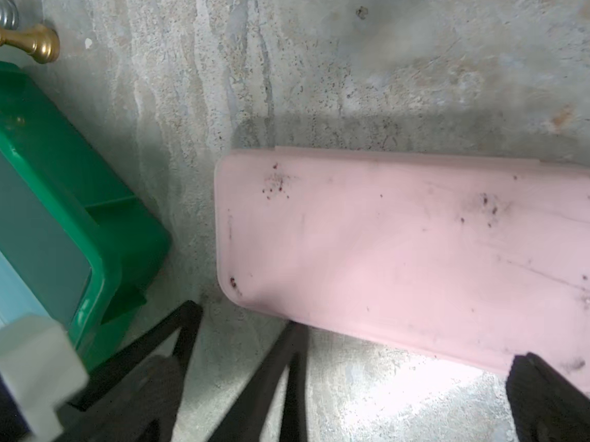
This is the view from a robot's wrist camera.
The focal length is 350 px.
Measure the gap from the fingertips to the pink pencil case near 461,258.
It measures 80 millimetres.

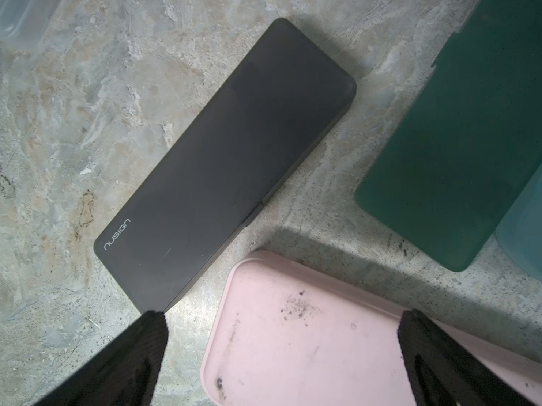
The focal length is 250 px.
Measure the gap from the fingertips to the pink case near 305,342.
It measures 58 millimetres.

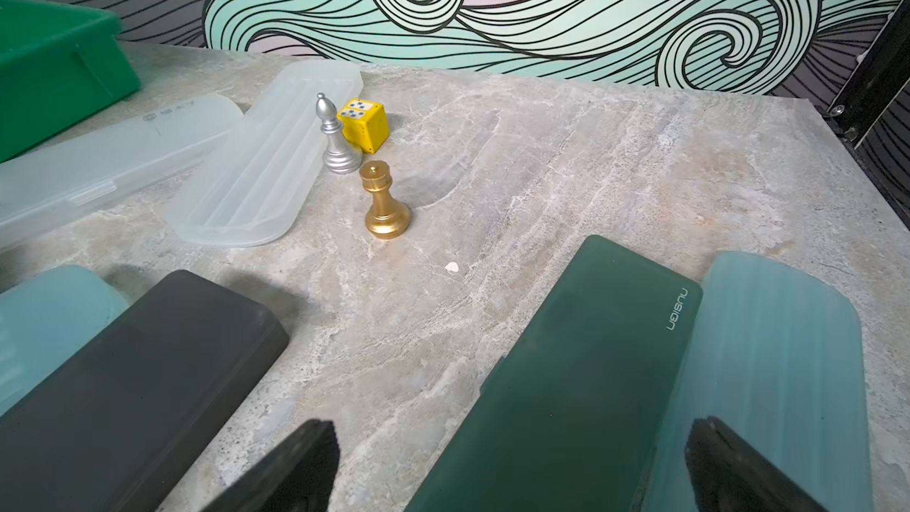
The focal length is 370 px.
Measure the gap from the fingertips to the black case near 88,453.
It measures 175 millimetres.

